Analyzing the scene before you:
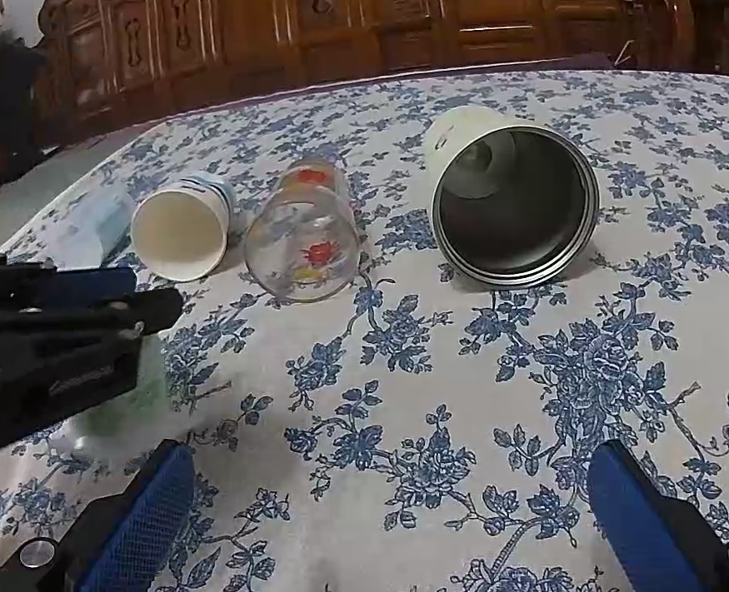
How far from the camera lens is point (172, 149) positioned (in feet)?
2.27

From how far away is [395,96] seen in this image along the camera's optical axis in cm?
65.9

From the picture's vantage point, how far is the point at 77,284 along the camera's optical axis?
0.669ft

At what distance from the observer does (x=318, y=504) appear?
192mm

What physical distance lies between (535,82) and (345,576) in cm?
64.7

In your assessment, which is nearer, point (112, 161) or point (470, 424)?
point (470, 424)

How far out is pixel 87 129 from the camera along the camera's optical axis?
1.70 meters

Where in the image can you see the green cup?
(136, 400)

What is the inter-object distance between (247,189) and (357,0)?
3.507 feet

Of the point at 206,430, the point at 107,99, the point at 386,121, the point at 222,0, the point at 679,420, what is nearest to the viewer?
the point at 679,420

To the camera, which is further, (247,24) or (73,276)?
(247,24)

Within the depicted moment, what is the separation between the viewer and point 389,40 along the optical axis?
1278 mm

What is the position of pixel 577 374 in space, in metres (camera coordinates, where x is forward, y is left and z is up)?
(0.217, -0.097, -0.035)

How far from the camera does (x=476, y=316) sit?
0.27m

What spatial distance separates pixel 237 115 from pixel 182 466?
0.75 metres

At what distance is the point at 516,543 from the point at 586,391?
8.0cm

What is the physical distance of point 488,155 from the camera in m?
0.28

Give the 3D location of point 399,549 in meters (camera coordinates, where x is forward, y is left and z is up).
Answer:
(0.169, -0.012, -0.092)
